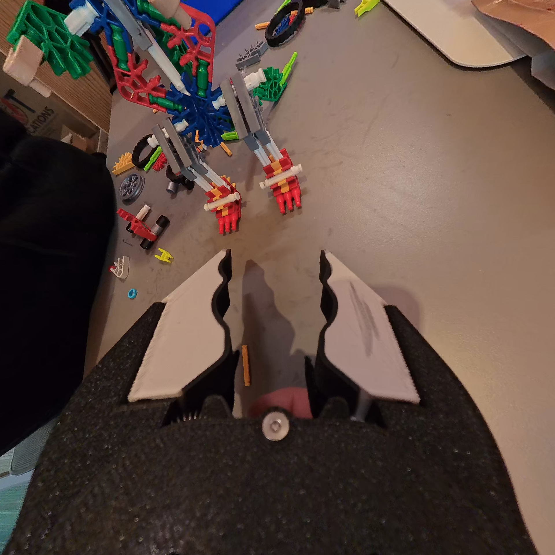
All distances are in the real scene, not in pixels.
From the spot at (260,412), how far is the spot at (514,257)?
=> approx 16.0 cm
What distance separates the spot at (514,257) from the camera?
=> Depth: 11.3 cm.
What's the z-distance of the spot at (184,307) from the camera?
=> Roughly 9.0 cm.
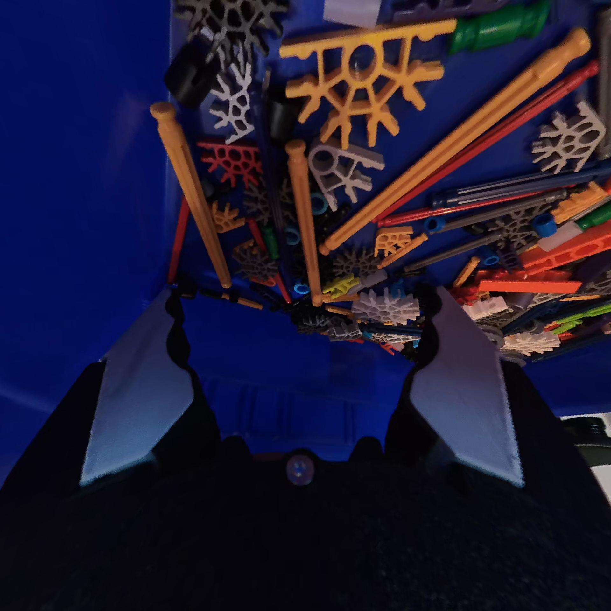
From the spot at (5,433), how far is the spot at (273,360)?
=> approx 11.2 cm
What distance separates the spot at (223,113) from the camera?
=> Depth: 7.1 cm.
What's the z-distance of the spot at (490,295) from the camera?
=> Roughly 13.5 cm.
